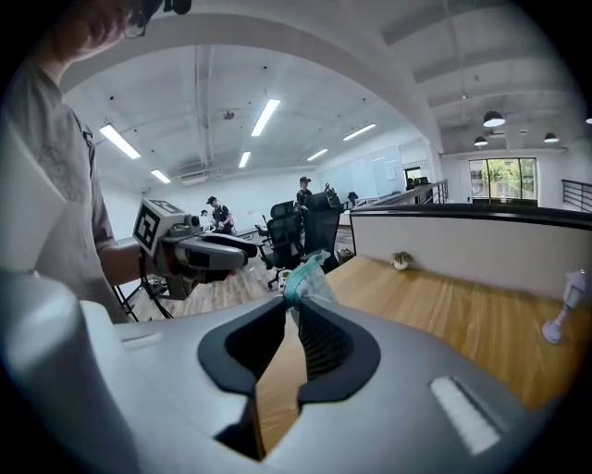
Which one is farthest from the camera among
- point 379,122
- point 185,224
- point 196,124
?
point 379,122

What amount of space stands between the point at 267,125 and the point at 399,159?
4.451 metres

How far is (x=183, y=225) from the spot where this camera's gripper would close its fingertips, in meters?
0.209

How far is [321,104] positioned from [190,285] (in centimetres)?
471.7

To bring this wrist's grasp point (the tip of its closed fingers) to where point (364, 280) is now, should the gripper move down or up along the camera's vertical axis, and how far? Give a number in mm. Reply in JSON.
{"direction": "down", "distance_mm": 158}

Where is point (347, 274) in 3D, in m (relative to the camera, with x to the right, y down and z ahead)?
(0.247, 0.206, 0.627)

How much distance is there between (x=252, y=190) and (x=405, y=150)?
591.5cm

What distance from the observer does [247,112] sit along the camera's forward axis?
279.7cm

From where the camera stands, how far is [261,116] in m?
2.090

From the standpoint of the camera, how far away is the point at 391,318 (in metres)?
0.334

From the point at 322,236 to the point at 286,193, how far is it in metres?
4.869

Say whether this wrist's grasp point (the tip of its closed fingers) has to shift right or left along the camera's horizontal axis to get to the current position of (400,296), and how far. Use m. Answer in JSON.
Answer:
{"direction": "right", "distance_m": 0.380}

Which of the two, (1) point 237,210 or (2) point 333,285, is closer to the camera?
(2) point 333,285

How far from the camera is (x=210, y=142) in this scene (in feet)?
10.543

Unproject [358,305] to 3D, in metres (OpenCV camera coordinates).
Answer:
(0.219, 0.260, 0.428)

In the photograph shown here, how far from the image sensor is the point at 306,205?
5.111 feet

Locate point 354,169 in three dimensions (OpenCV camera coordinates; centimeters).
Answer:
(234.1, -244.3, 502.3)

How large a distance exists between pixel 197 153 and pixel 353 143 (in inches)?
226.99

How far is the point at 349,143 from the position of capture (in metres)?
4.957

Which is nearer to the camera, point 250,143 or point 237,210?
point 250,143

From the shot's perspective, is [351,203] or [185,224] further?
[351,203]

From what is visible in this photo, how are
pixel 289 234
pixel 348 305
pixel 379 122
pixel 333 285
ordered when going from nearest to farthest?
pixel 348 305 < pixel 333 285 < pixel 289 234 < pixel 379 122

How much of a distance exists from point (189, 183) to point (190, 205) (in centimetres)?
83.7

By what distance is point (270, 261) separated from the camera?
6.465 feet

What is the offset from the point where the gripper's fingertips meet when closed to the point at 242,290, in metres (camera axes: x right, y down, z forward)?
(-0.938, 0.999, 2.190)

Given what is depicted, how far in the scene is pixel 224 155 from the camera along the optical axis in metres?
4.672

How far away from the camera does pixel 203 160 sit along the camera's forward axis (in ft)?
13.161
